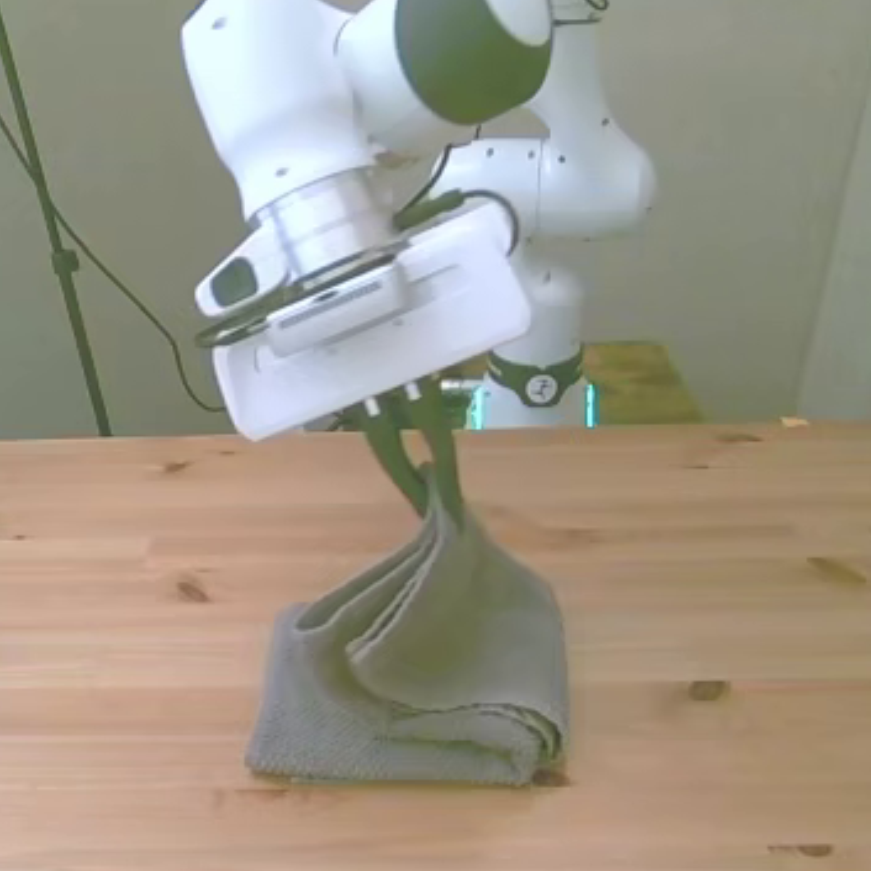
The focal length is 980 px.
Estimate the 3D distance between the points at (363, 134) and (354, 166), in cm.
5.3
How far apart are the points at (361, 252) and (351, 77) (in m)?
0.115
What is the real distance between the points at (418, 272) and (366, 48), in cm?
13.4
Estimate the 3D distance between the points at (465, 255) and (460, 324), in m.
0.040
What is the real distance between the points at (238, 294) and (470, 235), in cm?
14.1
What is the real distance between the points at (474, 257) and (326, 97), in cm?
12.3
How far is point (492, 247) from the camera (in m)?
0.567
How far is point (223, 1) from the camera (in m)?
0.539
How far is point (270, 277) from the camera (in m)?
0.574
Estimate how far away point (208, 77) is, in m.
0.552
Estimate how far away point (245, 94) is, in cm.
54.4
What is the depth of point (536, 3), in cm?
54.5
